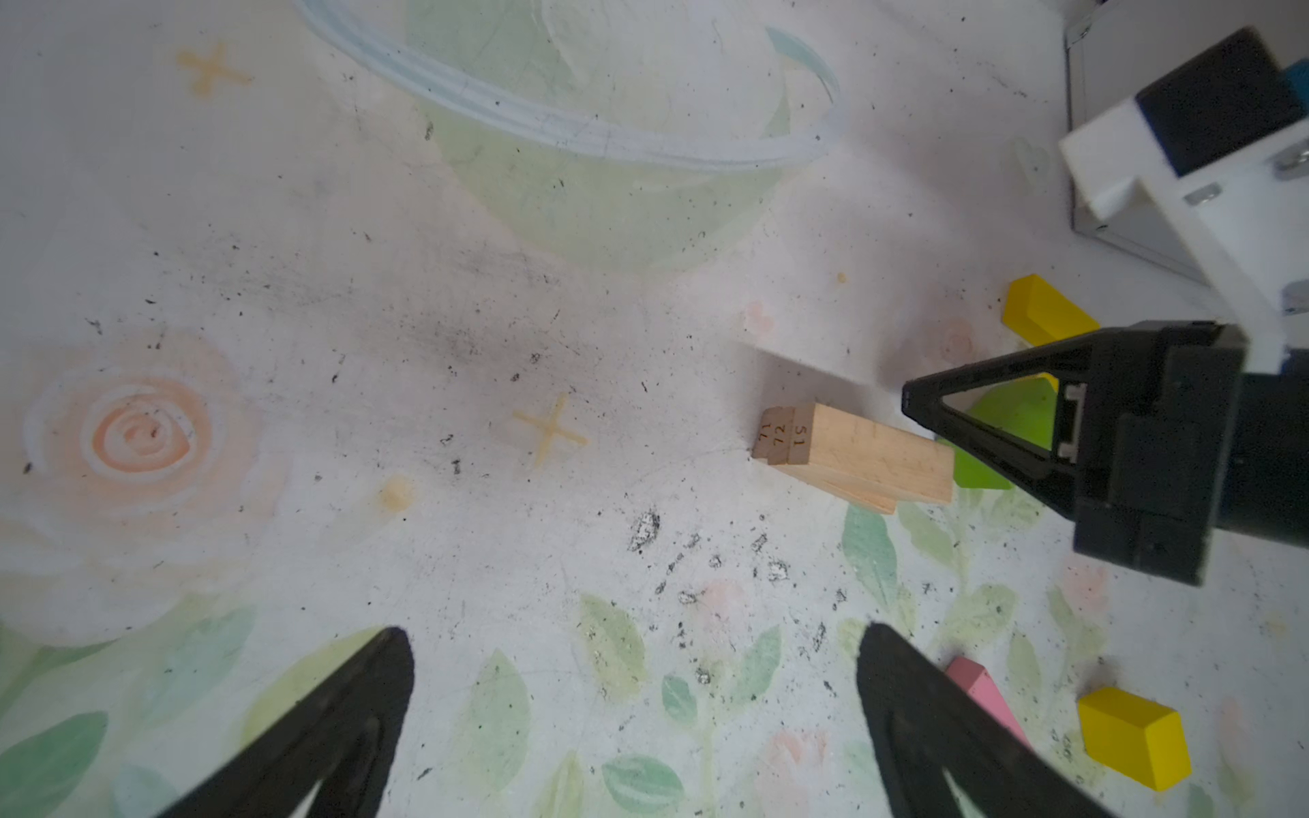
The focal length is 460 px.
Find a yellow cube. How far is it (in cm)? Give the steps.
Position in the image: (1134, 737)
Opposite edges: (1117, 770), (1152, 701)
Span in the image = sqrt((1152 - 1117)**2 + (770 - 701)**2) = 77 px
Real span ~ 3.9 cm
Depth = focal length * real span / span in the image = 460 * 3.9 / 77 = 23.3 cm
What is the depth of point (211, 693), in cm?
15.5
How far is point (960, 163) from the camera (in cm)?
29.8
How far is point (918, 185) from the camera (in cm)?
28.4
